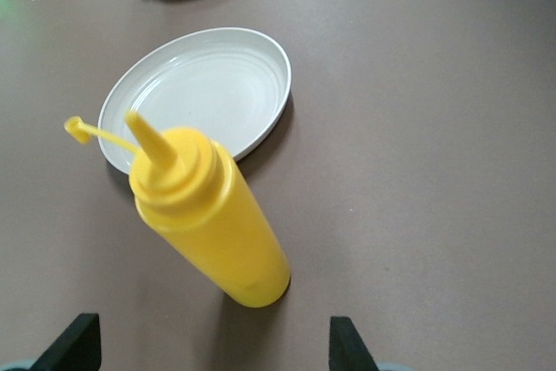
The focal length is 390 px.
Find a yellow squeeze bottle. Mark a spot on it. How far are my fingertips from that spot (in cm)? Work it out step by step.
Where the fingertips would meet: at (219, 325), depth ≈ 16.4 cm
Yellow squeeze bottle: at (194, 196), depth ≈ 15.4 cm
Ahead = object depth − fingertip depth = 15.4 − 16.4 = -1.0 cm
Right of the fingertips ≈ -0.9 cm
Down from the fingertips ≈ -5.4 cm
Total distance = √(ahead² + right² + down²) = √((-1.0)² + (-0.9)² + (-5.4)²) = 5.6 cm
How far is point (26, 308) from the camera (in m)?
0.326
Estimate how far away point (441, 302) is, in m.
0.241
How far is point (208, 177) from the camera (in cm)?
15.6
